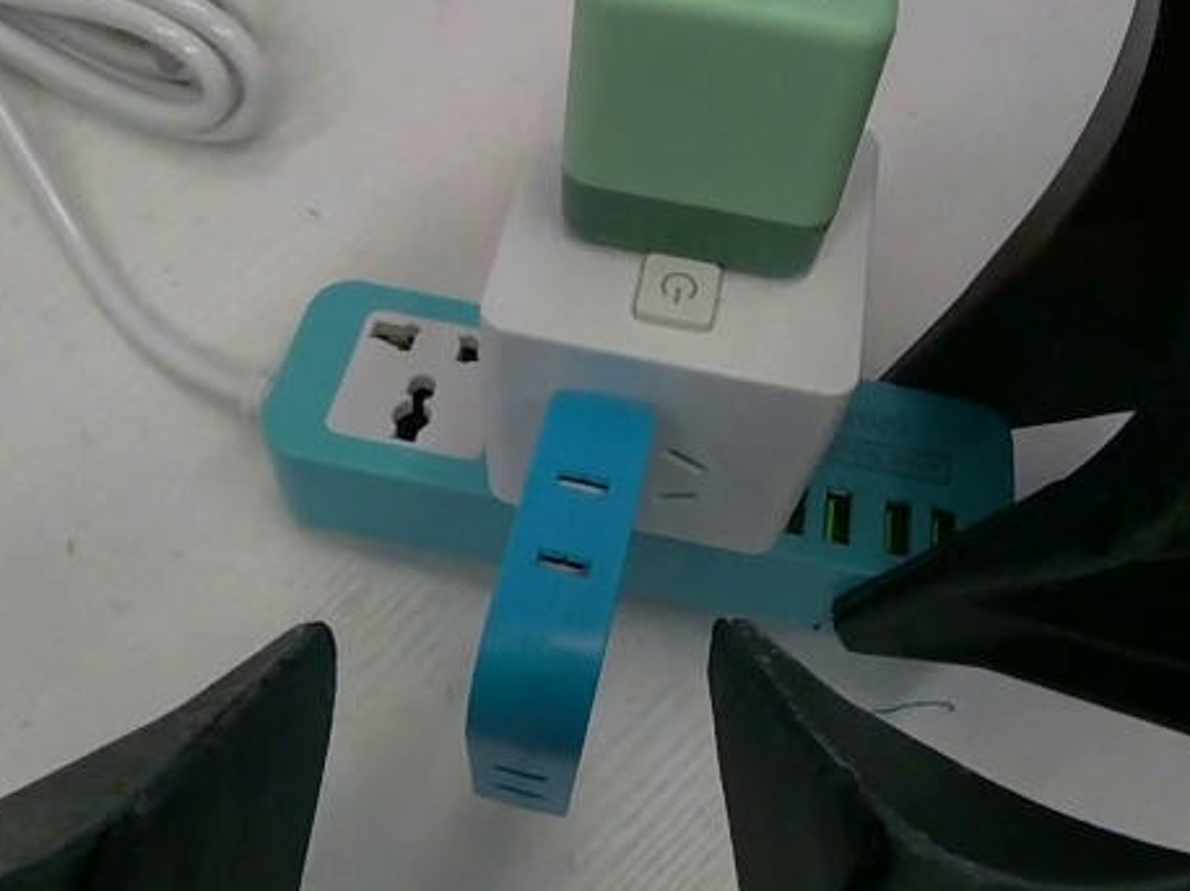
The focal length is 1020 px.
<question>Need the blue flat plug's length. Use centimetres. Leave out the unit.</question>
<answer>6.5</answer>
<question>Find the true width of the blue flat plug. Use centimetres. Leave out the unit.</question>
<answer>1.6</answer>
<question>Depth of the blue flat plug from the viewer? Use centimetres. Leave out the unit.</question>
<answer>14.3</answer>
